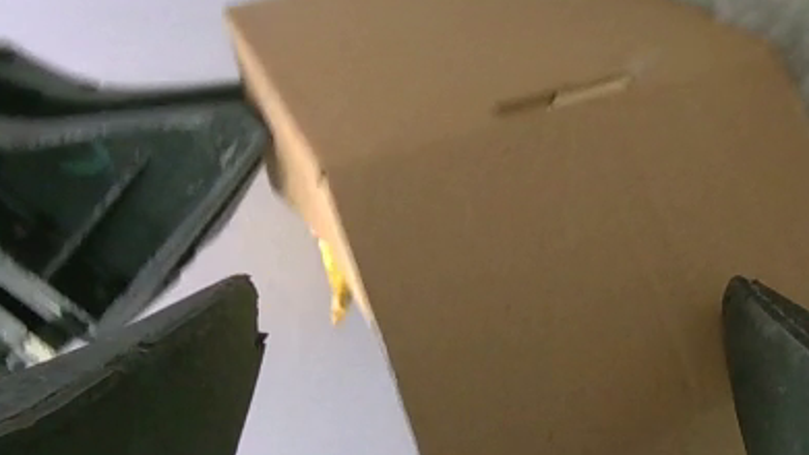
> Approach-axis distance from fingertips to the box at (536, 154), please.
about 0.9 inches
> Sideways adjustment for the box?
0.3 inches right
